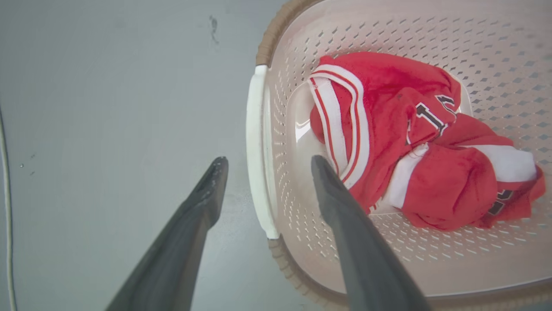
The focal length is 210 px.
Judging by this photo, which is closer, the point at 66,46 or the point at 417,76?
the point at 417,76

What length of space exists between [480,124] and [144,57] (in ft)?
1.712

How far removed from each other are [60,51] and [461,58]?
662 millimetres

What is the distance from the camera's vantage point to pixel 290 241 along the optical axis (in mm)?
188

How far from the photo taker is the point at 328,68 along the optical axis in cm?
26.0

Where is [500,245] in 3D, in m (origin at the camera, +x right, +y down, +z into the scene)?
(0.241, 0.104, 0.209)

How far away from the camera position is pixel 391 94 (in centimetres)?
26.2

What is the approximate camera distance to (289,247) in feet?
0.589

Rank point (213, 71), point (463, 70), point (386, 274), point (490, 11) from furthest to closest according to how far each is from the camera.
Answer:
point (213, 71)
point (463, 70)
point (490, 11)
point (386, 274)

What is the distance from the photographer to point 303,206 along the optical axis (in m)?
0.278

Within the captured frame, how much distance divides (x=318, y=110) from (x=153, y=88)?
291mm

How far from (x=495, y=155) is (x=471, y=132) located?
3.7cm

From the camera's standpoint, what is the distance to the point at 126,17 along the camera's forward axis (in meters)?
0.374

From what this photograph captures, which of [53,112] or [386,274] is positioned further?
[53,112]

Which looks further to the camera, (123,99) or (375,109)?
(123,99)

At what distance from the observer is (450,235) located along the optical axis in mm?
241

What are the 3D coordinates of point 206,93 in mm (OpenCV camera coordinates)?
(-115, -93, 357)

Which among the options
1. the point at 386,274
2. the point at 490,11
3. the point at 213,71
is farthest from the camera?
the point at 213,71

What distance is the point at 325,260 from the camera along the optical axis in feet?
0.650

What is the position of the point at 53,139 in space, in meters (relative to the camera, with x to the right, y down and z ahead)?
(-0.426, -0.018, 0.385)

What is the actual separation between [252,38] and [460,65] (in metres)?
0.294

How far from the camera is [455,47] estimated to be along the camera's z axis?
228 millimetres

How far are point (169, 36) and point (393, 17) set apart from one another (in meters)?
0.350
